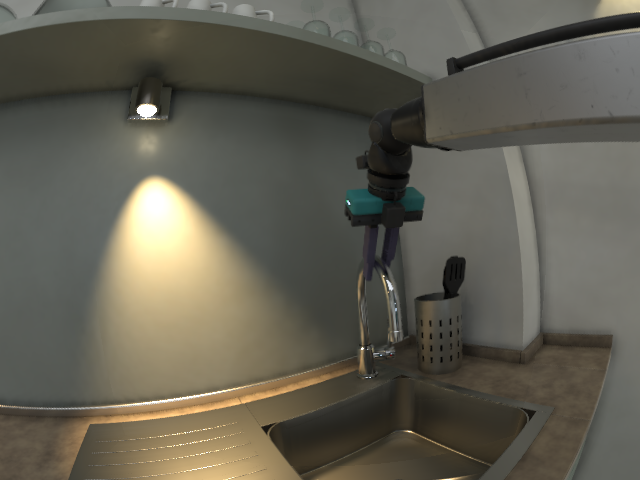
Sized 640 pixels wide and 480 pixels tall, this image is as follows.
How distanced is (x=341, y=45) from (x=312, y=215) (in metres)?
0.426

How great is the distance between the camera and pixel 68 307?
0.428m

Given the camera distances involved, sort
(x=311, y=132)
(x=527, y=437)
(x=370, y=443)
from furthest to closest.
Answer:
(x=311, y=132) > (x=370, y=443) > (x=527, y=437)

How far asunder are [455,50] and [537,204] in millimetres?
474

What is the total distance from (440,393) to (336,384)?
9.45 inches

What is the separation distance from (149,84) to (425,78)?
2.300ft

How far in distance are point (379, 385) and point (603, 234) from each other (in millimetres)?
651

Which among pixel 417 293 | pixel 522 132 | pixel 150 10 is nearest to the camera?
pixel 522 132

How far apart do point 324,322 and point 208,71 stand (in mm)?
676

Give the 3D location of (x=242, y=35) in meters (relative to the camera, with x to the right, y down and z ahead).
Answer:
(-0.151, -0.400, 0.451)

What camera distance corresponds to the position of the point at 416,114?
1.033 feet

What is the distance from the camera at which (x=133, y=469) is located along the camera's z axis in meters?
0.274

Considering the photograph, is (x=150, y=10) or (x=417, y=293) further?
(x=417, y=293)

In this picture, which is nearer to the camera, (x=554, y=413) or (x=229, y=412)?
(x=554, y=413)

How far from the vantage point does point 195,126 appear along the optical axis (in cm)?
60.7

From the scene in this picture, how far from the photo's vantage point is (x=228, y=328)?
0.602m

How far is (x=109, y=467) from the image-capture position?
0.261m

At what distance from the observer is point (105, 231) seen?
0.489 m

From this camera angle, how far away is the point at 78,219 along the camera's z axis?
0.458 metres

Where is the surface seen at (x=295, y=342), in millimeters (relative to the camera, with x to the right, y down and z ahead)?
(-60, 252, 677)

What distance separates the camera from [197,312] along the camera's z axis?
0.573 meters

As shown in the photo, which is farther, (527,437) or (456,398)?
(456,398)

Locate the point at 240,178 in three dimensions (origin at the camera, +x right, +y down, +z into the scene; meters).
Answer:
(-0.188, -0.145, 0.654)
